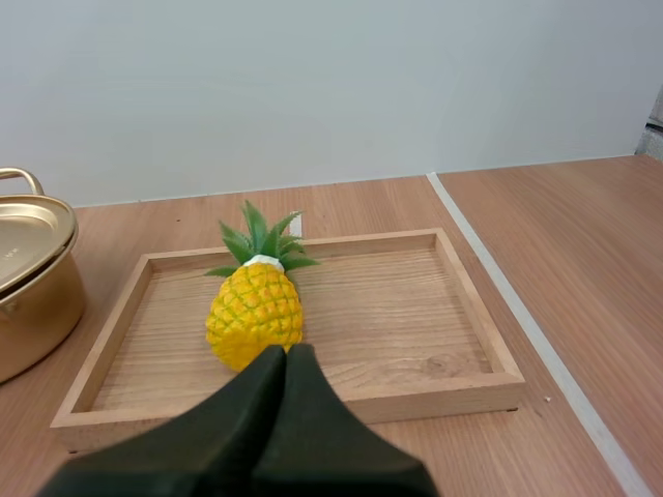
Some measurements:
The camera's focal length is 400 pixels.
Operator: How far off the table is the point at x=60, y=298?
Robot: Approximately 3.5 cm
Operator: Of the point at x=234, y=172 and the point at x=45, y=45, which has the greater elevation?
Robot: The point at x=45, y=45
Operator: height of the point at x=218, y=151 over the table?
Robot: Approximately 5.2 cm
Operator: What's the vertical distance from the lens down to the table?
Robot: Approximately 21.7 cm
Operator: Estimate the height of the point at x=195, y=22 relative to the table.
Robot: Approximately 17.8 cm
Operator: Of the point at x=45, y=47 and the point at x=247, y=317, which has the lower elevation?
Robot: The point at x=247, y=317
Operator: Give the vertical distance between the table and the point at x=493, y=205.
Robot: Approximately 0.0 cm
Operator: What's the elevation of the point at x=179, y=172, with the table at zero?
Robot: Approximately 3.2 cm
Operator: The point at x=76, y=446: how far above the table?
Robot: Approximately 0.0 cm
